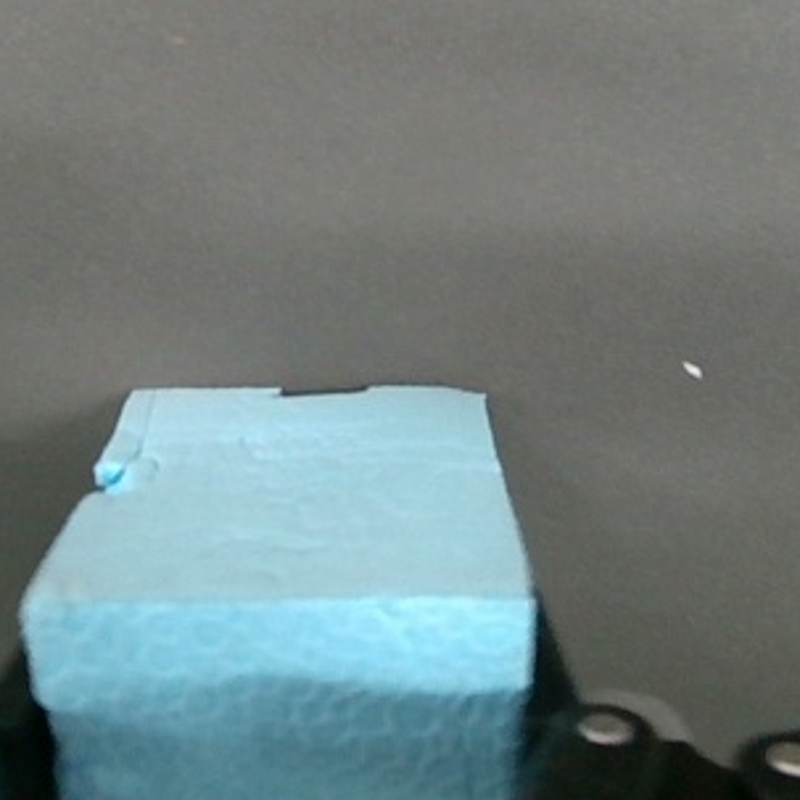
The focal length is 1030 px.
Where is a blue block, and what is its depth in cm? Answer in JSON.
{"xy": [278, 624], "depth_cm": 11.8}
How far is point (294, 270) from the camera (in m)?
0.164
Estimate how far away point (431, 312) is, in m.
0.167
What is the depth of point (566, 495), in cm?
17.7
